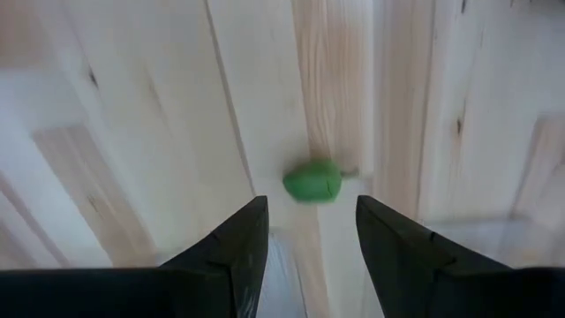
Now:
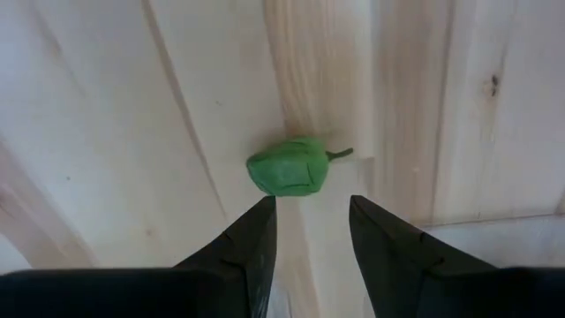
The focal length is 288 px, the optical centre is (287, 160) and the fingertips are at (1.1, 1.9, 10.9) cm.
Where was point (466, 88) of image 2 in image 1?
[439, 128]
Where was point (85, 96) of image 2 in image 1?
[169, 128]
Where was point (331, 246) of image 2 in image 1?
[340, 242]
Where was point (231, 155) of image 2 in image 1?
[269, 171]
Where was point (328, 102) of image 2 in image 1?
[342, 137]
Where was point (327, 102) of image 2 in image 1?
[342, 136]
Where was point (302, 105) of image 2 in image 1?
[323, 138]
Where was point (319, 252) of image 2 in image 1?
[330, 246]
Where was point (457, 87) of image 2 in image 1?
[433, 127]
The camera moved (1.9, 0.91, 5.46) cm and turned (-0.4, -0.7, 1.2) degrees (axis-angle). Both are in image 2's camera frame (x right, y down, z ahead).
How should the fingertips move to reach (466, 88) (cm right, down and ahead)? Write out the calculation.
In image 1: (439, 128)
Lens distortion: small
Without the rotation = (439, 128) rotated by (0.4, 0.7, -1.2) degrees = (443, 123)
Shift in y = 123 - 88 = 35 px
Pixels from centre = 123 - 160 = -37 px
Depth = (focal length × move down - pixels from centre × move ahead) / shift = (288 × 0.91 - (-37) × 5.46) / 35 = (262.08 - (-202.02)) / 35 = 464.1 / 35 = 13.3 cm
Right of the camera = (x - centre x) × depth / focal length = (466 - 287) × 13.3 / 288 = 8.3 cm
Down from the camera = (y - centre y) × depth / focal length = (88 - 160) × 13.3 / 288 = -3.3 cm
Offset = (right, down, depth) - fingertips = (8.3, -3.3, 13.3) - (1.1, 1.9, 10.9) = (7.2, -5.2, 2.4) cm
Is that point where the fingertips would close? no
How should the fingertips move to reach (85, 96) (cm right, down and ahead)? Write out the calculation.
In image 1: (169, 128)
Lens distortion: small
Without the rotation = (169, 128) rotated by (0.4, 0.7, -1.2) degrees = (172, 129)
Shift in x = 172 - 85 = 87 px
Pixels from centre = 172 - 287 = -115 px
Depth = (focal length × move right - pixels from centre × move ahead) / shift = (288 × 1.9 - (-115) × 5.46) / 87 = (547.2 - (-627.9)) / 87 = 1175.1 / 87 = 13.5 cm
Right of the camera ≈ -9.6 cm
Down from the camera ≈ -3.0 cm
Offset = (right, down, depth) - fingertips = (-9.6, -3.0, 13.5) - (1.1, 1.9, 10.9) = (-10.7, -4.9, 2.6) cm
Is that point where the fingertips would close? no
